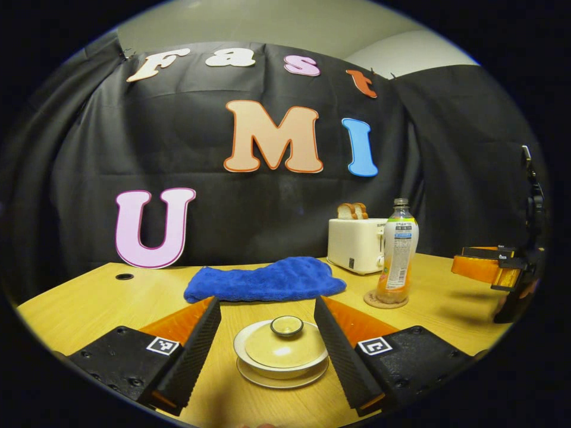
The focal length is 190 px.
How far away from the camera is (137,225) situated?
0.46m

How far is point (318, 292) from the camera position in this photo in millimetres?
327

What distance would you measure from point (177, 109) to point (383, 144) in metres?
0.90

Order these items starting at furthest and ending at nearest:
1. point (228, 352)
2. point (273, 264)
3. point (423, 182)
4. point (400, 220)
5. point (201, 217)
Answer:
point (423, 182) → point (201, 217) → point (273, 264) → point (400, 220) → point (228, 352)

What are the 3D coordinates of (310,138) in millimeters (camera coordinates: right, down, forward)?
(95, -311, 644)

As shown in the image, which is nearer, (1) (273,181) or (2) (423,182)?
(1) (273,181)

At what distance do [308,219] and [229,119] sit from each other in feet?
1.58

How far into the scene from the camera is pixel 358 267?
43.9 cm

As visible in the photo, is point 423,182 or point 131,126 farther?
point 423,182

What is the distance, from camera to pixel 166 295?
291 mm

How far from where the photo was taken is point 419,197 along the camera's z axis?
0.78 metres

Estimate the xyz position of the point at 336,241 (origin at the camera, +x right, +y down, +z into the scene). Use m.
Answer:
(0.157, 0.092, 0.559)

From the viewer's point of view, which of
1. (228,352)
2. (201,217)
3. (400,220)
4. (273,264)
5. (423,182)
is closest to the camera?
(228,352)

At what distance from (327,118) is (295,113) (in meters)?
0.15

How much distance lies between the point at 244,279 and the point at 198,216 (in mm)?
307

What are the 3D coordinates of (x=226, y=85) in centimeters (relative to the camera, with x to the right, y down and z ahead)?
(-20.7, -56.0, 54.7)

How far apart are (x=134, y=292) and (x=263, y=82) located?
0.88 meters

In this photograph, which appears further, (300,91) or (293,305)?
(300,91)

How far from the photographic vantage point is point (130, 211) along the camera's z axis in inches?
17.86

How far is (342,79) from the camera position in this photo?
2.421ft

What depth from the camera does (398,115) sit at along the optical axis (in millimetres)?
784

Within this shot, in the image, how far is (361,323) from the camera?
0.09 metres

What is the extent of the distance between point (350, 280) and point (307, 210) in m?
0.32
